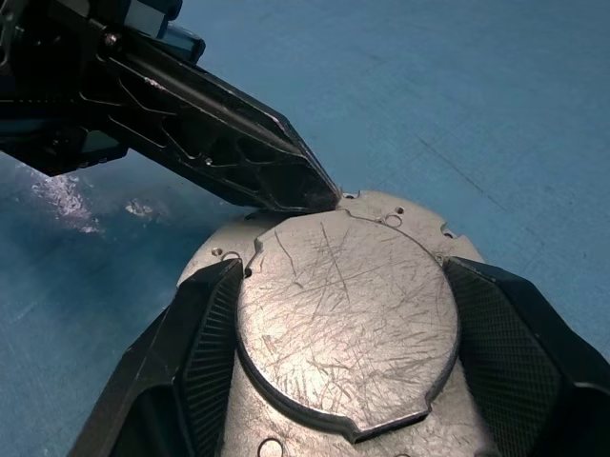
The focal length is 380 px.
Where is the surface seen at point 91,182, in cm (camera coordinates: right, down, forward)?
(-9.9, -2.2, 17.6)

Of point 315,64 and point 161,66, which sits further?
point 315,64

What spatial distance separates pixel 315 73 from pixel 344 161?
0.272 feet

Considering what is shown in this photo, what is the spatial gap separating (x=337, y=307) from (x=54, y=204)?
0.476ft

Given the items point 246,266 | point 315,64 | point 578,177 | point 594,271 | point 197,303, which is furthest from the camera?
point 315,64

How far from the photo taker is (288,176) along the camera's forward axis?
10.6 cm

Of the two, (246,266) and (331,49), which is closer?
(246,266)

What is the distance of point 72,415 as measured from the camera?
113 mm

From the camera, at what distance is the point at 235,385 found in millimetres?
85

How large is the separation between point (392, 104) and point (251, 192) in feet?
0.46

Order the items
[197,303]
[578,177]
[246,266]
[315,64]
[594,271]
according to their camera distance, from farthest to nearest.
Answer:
[315,64]
[578,177]
[594,271]
[246,266]
[197,303]

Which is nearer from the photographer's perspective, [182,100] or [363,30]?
[182,100]

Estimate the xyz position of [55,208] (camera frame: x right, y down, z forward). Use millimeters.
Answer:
(-109, -9, 166)

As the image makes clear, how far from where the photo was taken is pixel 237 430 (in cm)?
7.9

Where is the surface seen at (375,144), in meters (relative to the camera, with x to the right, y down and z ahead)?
(0.039, -0.044, 0.194)

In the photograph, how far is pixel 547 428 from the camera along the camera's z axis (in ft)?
0.21

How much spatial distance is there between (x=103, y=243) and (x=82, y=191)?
0.04 m

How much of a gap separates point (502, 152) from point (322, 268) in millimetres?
142

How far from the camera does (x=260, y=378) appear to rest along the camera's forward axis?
0.08 meters

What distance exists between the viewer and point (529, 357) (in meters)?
0.07

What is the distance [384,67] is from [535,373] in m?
0.22

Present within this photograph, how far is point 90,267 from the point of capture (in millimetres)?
147

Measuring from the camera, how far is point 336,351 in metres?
0.09
